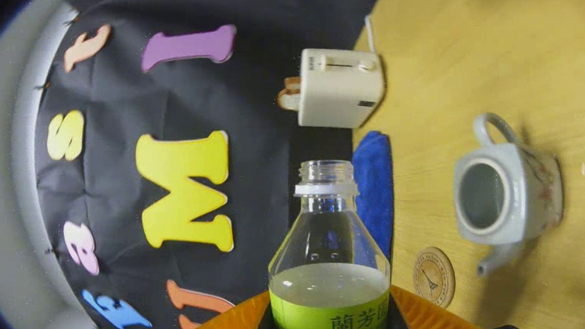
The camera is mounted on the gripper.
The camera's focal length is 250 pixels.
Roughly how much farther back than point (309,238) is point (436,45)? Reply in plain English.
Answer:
The depth gap between point (309,238) and the farther point (436,45) is 0.124 m.
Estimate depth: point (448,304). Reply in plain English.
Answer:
Point (448,304) appears at a camera distance of 0.176 m.
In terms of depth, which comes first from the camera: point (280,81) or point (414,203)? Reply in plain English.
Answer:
The nearer to the camera, of point (280,81) and point (414,203), is point (414,203).
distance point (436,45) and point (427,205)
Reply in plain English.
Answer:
Between point (436,45) and point (427,205), the distance is 0.218 m.
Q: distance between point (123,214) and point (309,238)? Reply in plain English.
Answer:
The distance of point (123,214) from point (309,238) is about 0.733 m.
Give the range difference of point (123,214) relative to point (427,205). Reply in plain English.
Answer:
Subtracting the depth of point (427,205) from that of point (123,214) gives 0.342 m.
